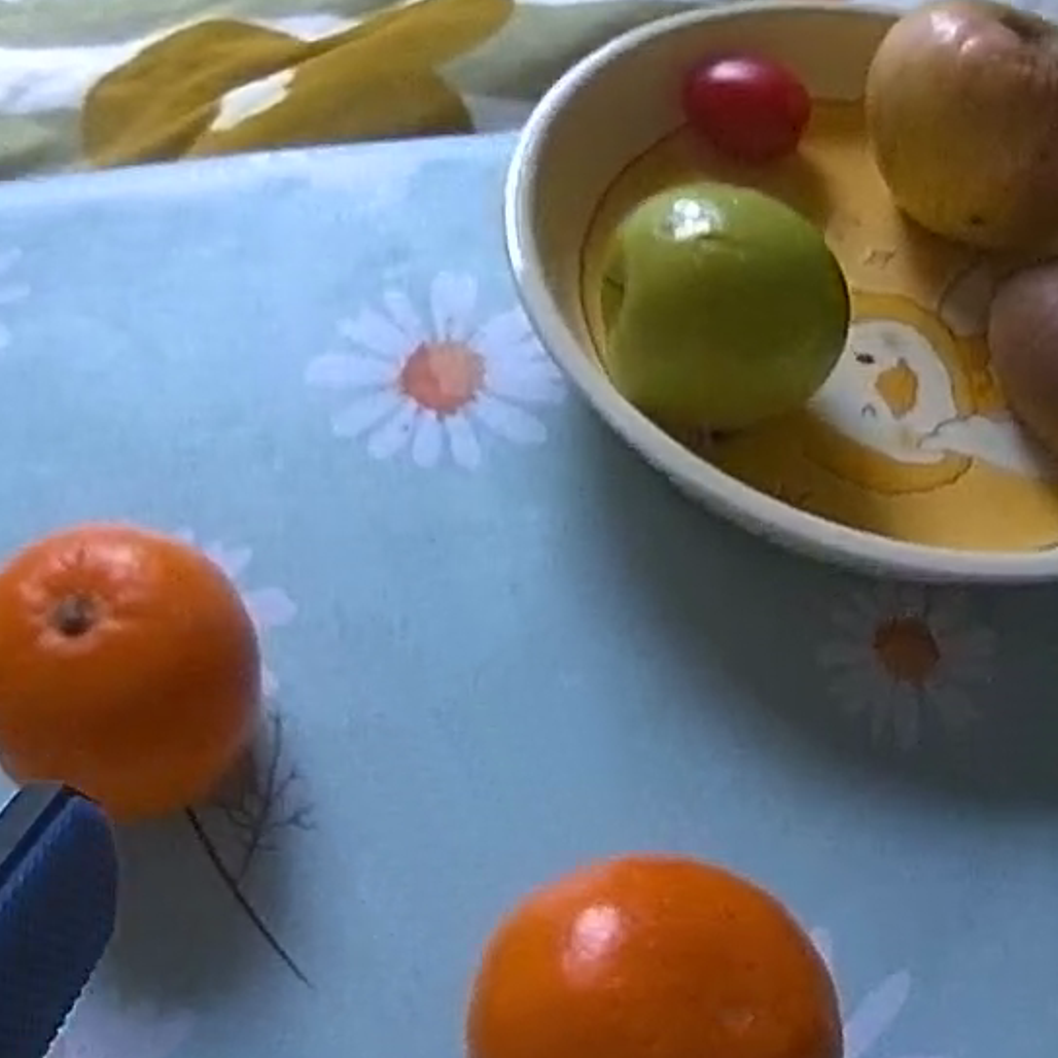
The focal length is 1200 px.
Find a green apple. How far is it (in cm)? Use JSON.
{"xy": [730, 302], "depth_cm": 23.6}
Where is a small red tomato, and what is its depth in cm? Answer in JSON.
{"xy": [740, 102], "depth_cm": 31.9}
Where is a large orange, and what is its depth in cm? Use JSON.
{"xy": [654, 1023], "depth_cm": 15.6}
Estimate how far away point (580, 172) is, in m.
0.31
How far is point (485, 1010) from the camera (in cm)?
16.4
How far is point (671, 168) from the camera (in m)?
0.33
